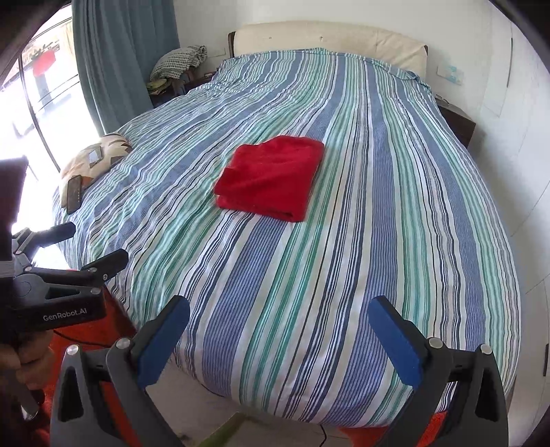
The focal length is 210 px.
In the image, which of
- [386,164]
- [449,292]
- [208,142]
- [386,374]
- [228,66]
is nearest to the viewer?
[386,374]

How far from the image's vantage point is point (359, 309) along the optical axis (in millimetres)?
274

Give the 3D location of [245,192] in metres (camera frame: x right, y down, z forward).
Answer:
(-0.055, -0.082, 0.392)

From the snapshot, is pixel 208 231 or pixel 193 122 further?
pixel 193 122

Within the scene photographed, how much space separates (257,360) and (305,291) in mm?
120

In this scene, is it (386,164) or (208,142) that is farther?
(208,142)

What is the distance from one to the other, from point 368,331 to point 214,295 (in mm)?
231

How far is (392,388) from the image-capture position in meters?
0.197

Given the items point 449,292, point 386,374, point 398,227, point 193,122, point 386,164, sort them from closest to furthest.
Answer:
point 386,374 → point 449,292 → point 398,227 → point 386,164 → point 193,122

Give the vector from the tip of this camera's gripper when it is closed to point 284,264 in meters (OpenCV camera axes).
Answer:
(0.013, 0.006, 0.198)

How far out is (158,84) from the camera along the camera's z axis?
1474mm

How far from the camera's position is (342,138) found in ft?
1.758

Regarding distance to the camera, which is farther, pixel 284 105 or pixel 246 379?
pixel 284 105

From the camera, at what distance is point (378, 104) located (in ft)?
2.531

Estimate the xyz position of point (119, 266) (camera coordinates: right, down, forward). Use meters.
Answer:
(-0.132, 0.026, 0.145)

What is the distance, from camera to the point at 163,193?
18.12 inches

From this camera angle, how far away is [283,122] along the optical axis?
638mm

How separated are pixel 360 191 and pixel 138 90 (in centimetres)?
206.2

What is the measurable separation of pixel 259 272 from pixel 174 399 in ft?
2.284

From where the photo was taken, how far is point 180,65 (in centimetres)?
141.6

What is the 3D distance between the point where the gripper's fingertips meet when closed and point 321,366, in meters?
0.180

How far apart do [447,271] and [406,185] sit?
0.224m

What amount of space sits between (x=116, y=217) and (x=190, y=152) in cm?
28.7

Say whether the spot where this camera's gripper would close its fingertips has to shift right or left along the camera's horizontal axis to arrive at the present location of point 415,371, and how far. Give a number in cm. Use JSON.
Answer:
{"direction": "right", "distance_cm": 5.5}

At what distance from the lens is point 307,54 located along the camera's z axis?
109.0cm

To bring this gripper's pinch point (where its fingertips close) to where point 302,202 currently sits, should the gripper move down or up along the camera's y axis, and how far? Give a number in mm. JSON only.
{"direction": "up", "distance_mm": 98}

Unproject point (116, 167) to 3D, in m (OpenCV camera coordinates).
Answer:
(-0.593, -0.256, 0.599)
